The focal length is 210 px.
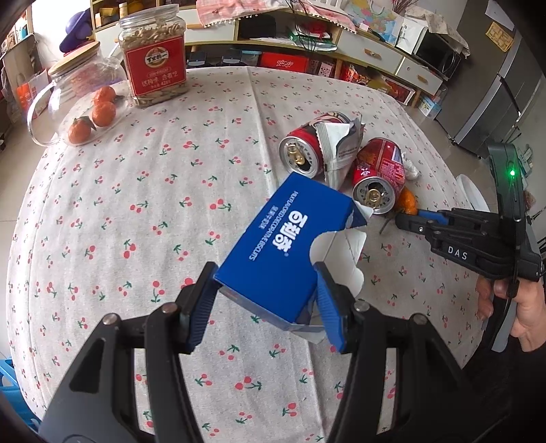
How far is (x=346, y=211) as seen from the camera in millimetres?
125

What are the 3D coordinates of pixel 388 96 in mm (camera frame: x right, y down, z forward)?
(323, -305, 411)

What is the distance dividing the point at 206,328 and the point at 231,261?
73 mm

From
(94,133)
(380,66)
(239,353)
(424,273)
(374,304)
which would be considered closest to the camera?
(239,353)

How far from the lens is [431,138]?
3.372 feet

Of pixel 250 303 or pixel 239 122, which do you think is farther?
pixel 239 122

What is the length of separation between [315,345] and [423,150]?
39.1cm

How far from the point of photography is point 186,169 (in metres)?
0.200

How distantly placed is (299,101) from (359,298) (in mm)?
290

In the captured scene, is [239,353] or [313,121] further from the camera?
[313,121]

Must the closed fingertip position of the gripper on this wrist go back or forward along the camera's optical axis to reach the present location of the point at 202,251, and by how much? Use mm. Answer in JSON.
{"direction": "forward", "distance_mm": 32}

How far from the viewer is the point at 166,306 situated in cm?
7.4

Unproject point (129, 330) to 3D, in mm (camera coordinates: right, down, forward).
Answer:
(-55, 47, 63)

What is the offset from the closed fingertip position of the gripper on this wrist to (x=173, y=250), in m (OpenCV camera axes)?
(-0.074, -0.005, 0.029)

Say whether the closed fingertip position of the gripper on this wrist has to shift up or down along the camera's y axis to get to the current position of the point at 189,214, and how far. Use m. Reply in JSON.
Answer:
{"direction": "up", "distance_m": 0.035}

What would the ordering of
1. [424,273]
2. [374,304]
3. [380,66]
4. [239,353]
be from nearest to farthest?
[239,353] → [374,304] → [424,273] → [380,66]

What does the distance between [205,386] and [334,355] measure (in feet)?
0.340

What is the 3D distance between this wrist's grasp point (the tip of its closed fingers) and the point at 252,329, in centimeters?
5.2

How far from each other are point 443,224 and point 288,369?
0.187m

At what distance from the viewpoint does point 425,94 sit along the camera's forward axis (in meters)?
1.142

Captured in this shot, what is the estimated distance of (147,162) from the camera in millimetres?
198

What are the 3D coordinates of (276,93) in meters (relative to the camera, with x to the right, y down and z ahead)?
(0.020, -0.197, 0.300)

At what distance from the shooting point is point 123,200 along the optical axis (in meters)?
0.173

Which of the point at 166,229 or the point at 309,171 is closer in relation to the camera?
the point at 166,229

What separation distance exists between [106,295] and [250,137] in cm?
22.1

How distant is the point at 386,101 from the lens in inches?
14.72

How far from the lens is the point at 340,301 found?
0.076m
